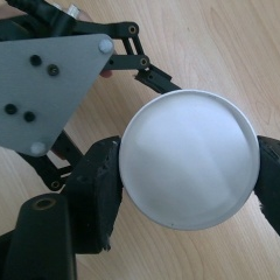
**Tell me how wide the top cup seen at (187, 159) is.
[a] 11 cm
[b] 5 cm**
[b]

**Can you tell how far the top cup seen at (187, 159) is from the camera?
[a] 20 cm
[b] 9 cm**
[b]

